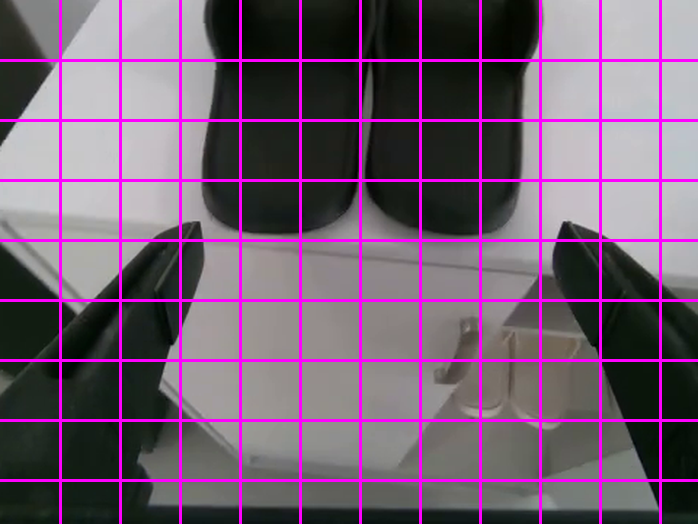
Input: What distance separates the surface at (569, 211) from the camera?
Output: 246 millimetres.
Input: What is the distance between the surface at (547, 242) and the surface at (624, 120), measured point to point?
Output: 99 millimetres.
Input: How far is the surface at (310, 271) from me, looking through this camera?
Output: 262 millimetres.
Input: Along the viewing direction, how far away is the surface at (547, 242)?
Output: 238 millimetres.
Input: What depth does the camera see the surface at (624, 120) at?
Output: 272 millimetres.
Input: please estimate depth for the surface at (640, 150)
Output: 263 millimetres.
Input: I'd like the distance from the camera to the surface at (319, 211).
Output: 225 millimetres.
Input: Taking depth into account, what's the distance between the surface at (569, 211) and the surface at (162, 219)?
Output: 210 millimetres.
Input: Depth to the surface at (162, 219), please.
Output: 242 millimetres.
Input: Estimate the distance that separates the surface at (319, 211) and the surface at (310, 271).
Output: 48 millimetres.
